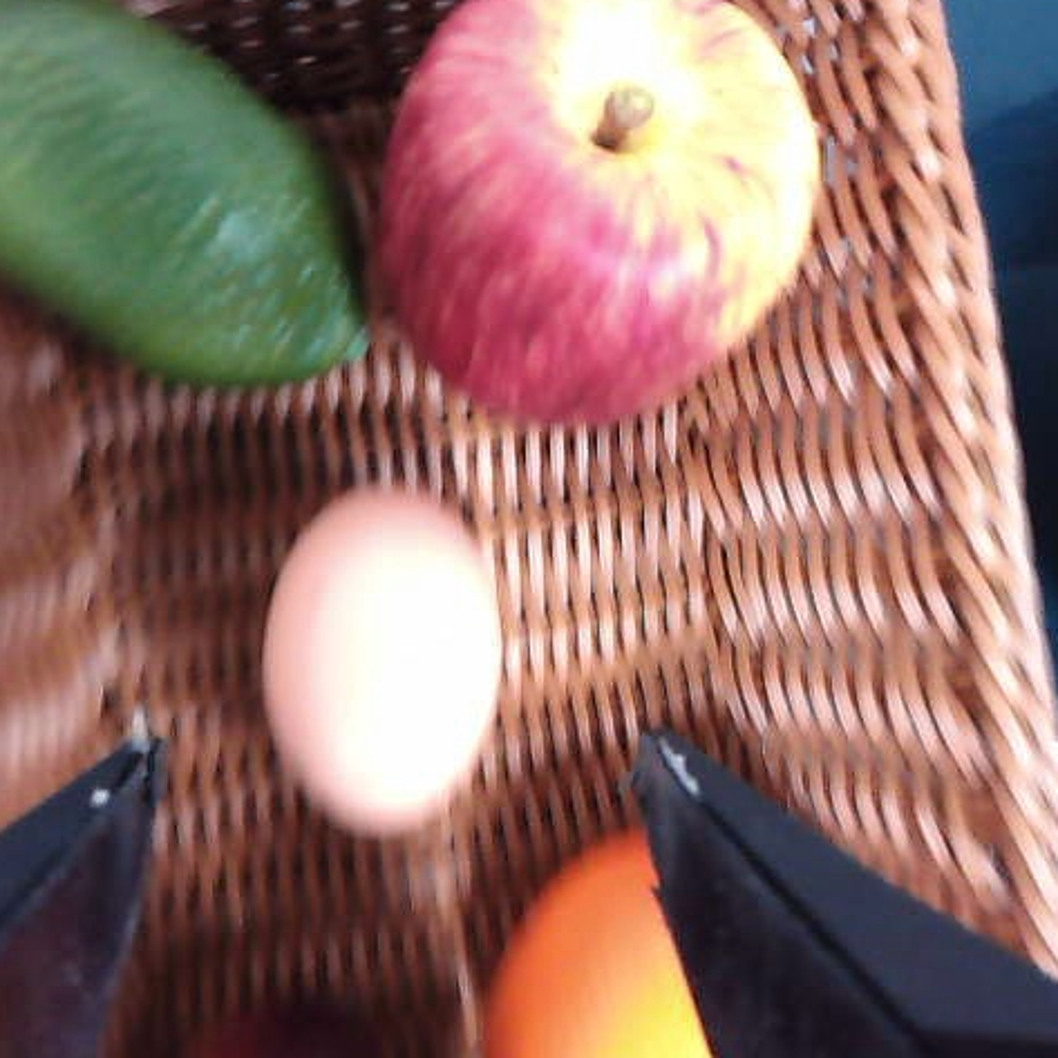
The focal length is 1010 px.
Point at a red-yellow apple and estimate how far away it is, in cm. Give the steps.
Position in the image: (602, 175)
Endpoints: (383, 203), (813, 203)
Size in the image = 813 - 383 = 430 px
Real size ≈ 6.6 cm
Distance = focal length · real size / size in the image = 1010 · 6.6 / 430 = 15.5 cm
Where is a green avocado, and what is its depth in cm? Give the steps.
Position in the image: (97, 157)
Endpoints: (59, 312), (225, 67)
Size in the image = √((225 - 59)² + (312 - 67)²) = 296 px
Real size ≈ 4.8 cm
Distance = focal length · real size / size in the image = 1010 · 4.8 / 296 = 16.4 cm
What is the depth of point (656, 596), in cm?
22.2
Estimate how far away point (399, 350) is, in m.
0.215
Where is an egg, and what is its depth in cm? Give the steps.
Position in the image: (385, 631)
Endpoints: (381, 490), (381, 835)
Size in the image = 835 - 490 = 345 px
Real size ≈ 6.3 cm
Distance = focal length · real size / size in the image = 1010 · 6.3 / 345 = 18.4 cm
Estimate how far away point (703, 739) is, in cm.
22.1
